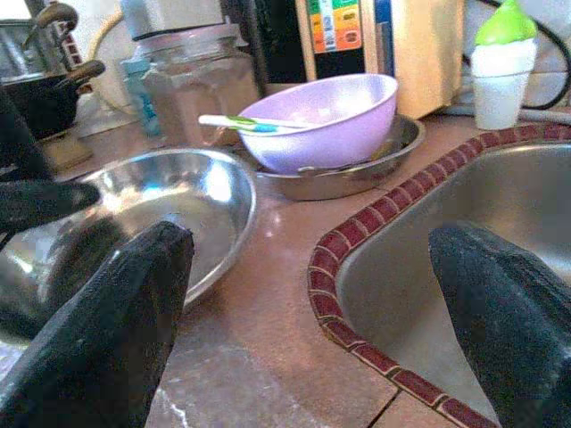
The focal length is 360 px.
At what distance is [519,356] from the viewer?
2.55 inches

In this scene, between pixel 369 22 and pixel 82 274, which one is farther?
pixel 369 22

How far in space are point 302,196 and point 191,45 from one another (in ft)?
0.753

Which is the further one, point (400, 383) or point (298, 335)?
point (298, 335)

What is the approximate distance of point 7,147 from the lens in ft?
1.185

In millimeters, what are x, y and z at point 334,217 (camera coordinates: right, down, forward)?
(36, 5, 265)

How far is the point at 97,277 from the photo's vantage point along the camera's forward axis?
6.7cm

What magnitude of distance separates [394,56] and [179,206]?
25.1cm

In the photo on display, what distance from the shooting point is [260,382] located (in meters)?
0.149

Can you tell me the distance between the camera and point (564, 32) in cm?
36.9

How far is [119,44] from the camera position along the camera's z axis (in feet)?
2.524

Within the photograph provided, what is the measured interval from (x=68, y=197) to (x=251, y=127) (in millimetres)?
142

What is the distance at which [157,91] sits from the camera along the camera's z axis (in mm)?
437

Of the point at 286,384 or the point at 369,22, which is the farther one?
the point at 369,22

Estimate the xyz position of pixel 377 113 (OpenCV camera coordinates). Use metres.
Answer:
(0.070, -0.073, 0.270)

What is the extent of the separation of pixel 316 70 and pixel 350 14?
3.00 inches

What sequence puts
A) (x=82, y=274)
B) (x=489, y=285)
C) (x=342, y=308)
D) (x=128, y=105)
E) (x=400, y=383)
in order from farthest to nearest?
(x=128, y=105)
(x=82, y=274)
(x=342, y=308)
(x=400, y=383)
(x=489, y=285)

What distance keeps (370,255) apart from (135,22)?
0.369 meters

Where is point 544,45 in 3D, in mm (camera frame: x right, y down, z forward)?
(276, -176, 379)

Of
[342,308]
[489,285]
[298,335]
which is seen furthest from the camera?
[342,308]

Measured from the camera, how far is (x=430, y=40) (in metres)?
0.359

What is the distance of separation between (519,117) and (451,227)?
361 mm

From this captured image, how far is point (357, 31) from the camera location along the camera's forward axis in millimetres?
362
